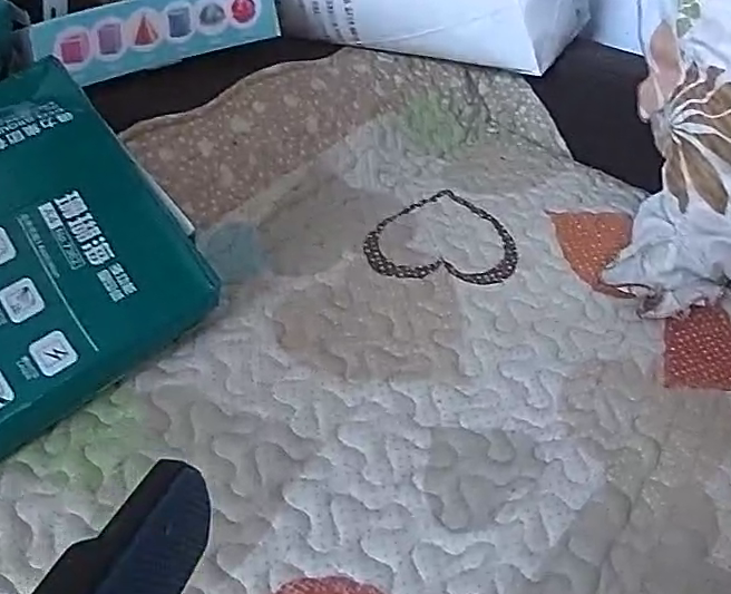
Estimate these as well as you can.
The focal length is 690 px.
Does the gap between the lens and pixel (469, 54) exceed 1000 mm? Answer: no
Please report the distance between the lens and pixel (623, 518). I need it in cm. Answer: 30.9 cm from the camera.
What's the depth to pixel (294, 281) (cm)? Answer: The depth is 43.3 cm.
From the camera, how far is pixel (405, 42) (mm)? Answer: Roughly 592 mm from the viewpoint.
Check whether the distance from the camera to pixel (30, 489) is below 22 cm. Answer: no
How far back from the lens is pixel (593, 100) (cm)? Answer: The camera is 60.2 cm from pixel (593, 100).
